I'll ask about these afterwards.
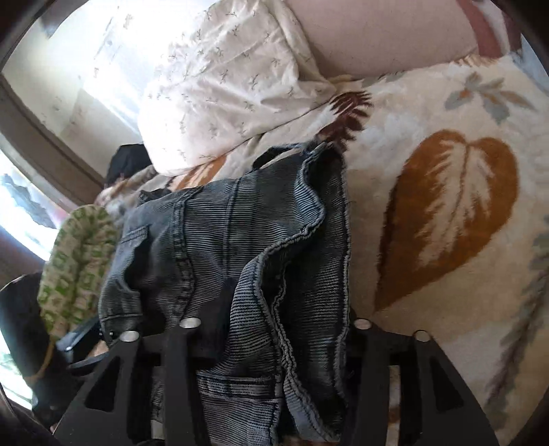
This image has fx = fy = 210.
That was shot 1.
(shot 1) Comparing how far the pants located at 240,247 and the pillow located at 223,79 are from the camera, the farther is the pillow.
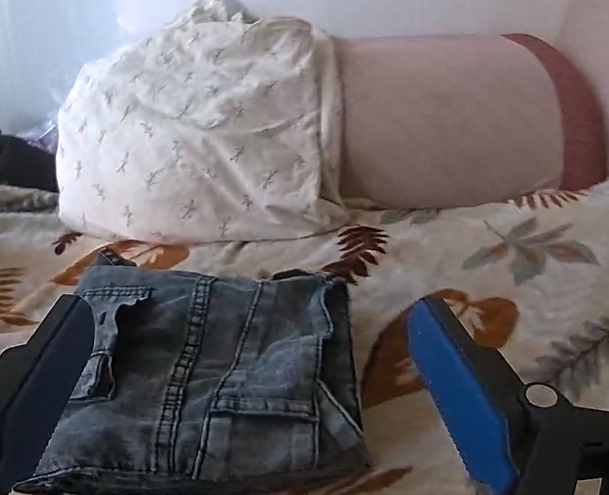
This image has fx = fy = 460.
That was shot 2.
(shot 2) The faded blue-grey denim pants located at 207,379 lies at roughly 0.289 meters from the camera.
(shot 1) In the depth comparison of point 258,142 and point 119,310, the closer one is point 119,310.
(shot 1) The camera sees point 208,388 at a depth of 0.078 meters.
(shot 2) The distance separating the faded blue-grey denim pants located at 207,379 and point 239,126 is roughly 0.342 meters.
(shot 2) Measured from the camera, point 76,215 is 0.553 meters away.
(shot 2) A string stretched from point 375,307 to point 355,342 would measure 0.050 meters.
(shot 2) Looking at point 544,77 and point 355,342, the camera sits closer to point 355,342.
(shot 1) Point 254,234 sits 0.127 meters from the camera.
